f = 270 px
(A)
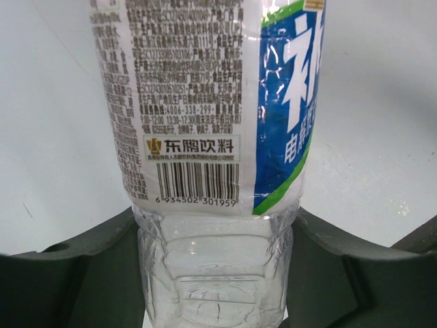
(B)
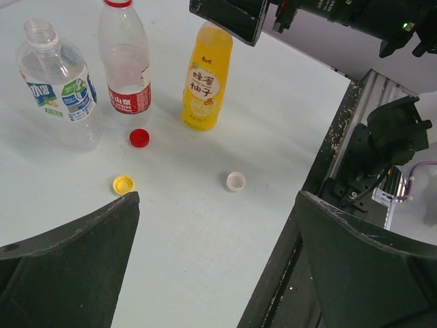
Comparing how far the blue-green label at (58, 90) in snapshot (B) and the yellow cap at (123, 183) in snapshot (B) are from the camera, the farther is the yellow cap.
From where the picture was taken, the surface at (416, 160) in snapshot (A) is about 0.309 m away.
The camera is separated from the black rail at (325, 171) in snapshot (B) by 0.506 m.
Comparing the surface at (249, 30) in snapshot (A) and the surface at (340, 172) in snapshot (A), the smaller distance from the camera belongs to the surface at (249, 30) in snapshot (A).
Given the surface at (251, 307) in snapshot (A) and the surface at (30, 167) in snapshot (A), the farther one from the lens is the surface at (30, 167) in snapshot (A).
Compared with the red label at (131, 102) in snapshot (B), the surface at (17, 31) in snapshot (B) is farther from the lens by 0.116 m.
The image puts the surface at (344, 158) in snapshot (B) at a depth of 0.512 m.
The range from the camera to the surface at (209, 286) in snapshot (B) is 0.368 m.
